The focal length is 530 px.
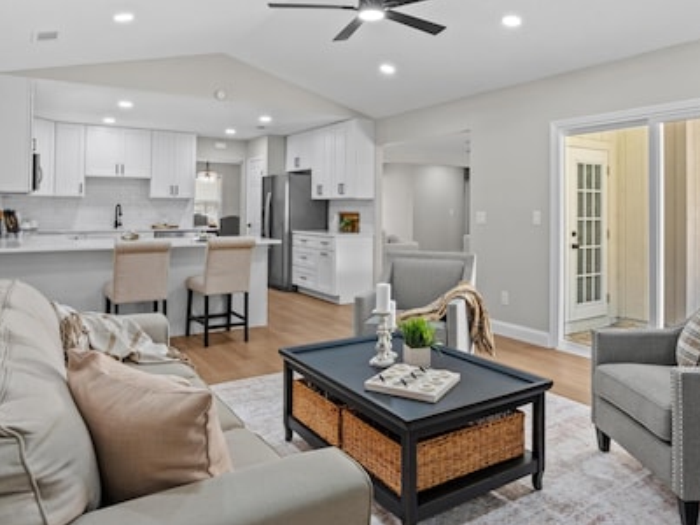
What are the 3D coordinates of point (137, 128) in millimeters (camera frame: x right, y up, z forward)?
(-2904, 1846, 7227)

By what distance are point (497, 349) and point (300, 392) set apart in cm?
251

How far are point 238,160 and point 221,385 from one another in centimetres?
587

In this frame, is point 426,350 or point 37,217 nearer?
point 426,350

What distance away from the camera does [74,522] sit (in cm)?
97

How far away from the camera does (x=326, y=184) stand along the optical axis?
723cm

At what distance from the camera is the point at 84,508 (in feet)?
3.31

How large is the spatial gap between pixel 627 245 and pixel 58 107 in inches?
250

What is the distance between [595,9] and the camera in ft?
11.2

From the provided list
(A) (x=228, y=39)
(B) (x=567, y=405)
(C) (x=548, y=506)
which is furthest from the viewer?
(A) (x=228, y=39)

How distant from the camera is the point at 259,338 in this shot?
508cm

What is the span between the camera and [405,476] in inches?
76.6

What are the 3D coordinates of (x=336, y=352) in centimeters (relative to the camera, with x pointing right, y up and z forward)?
(-7, -46, 279)

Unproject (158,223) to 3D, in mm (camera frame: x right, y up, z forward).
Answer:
(-2801, 594, 7817)

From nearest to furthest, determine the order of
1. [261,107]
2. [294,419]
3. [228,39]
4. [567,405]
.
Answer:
1. [294,419]
2. [567,405]
3. [228,39]
4. [261,107]

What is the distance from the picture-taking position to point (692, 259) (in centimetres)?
424

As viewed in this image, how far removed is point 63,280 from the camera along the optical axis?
14.8 ft

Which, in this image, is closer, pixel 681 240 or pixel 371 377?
pixel 371 377

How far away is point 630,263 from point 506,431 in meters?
3.86

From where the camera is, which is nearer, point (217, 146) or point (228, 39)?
point (228, 39)

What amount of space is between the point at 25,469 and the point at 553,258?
4414mm

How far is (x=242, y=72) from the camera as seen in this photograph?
18.9 feet

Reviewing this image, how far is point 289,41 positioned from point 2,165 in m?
2.68
